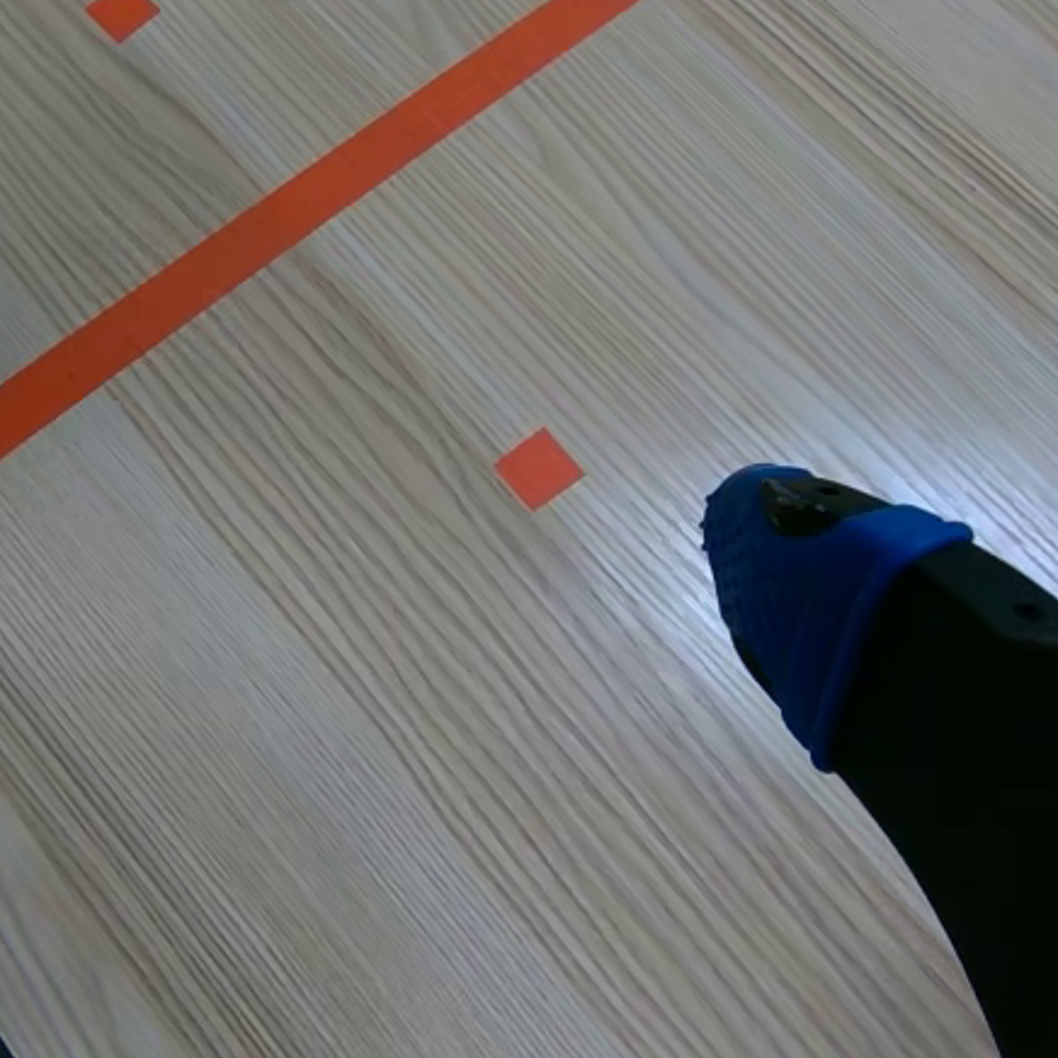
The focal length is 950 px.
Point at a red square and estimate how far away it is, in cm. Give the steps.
Position in the image: (535, 467)
Opposite edges: (512, 490), (563, 449)
Size in the image = sqrt((563 - 512)**2 + (490 - 449)**2) = 65 px
Physical size ~ 2.0 cm
Depth = focal length * physical size / size in the image = 950 * 2.0 / 65 = 29.2 cm
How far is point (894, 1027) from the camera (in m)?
0.243
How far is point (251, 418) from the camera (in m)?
0.289
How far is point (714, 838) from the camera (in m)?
0.256
